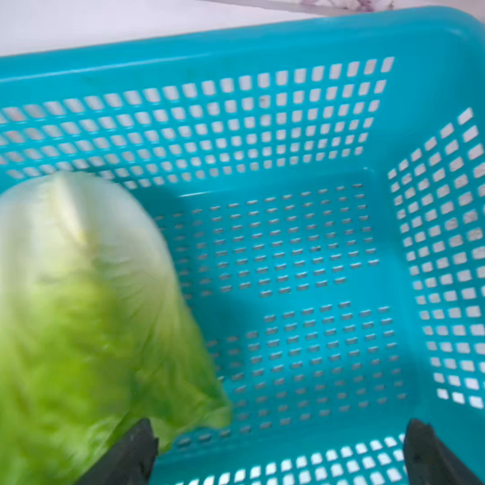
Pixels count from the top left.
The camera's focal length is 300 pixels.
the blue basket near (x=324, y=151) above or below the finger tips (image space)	above
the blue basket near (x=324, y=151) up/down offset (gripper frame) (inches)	2.3 up
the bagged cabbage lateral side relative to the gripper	left
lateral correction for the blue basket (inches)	1.4 to the right
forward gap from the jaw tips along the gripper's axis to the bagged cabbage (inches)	1.8
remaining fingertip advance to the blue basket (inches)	7.2
